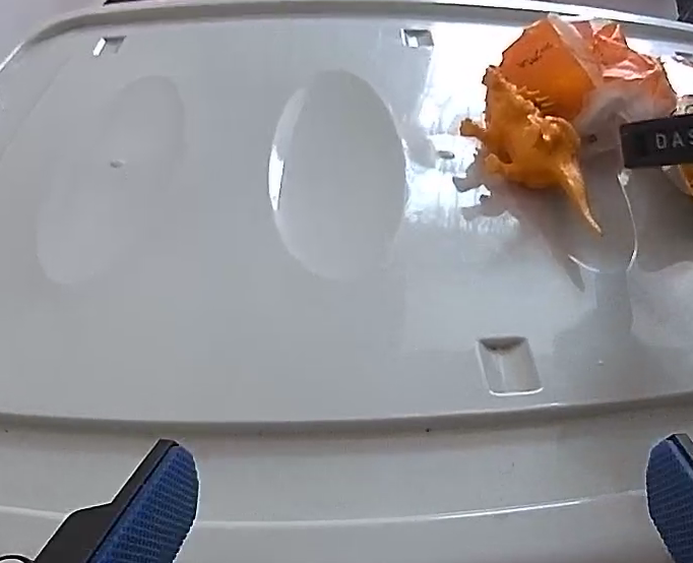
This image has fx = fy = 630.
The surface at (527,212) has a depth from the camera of 28.3 cm.
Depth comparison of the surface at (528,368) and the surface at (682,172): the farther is the surface at (682,172).
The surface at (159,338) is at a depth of 22.7 cm.
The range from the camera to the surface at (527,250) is 26.4 cm.
